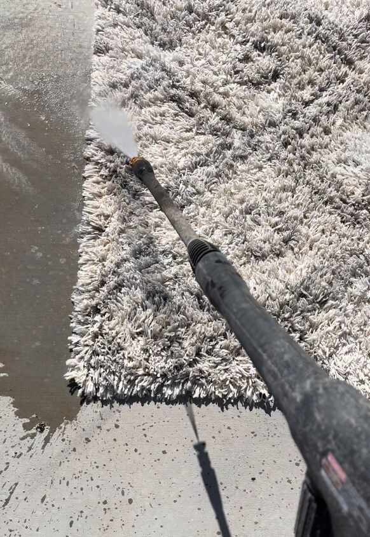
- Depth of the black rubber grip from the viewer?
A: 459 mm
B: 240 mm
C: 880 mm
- C
